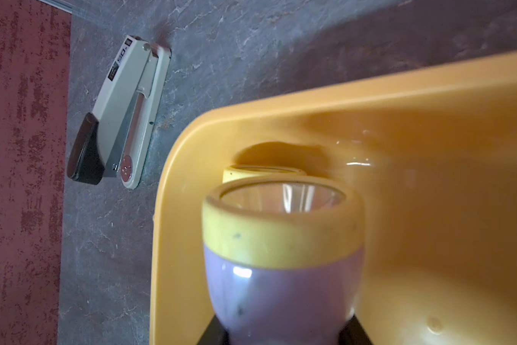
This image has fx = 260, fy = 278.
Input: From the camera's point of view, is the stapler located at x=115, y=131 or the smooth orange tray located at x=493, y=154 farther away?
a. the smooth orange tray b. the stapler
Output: b. the stapler
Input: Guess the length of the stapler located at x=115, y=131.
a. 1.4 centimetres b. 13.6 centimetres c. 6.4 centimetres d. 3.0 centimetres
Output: b. 13.6 centimetres
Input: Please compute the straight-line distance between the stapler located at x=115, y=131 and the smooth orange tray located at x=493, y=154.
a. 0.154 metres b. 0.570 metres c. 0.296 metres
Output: c. 0.296 metres
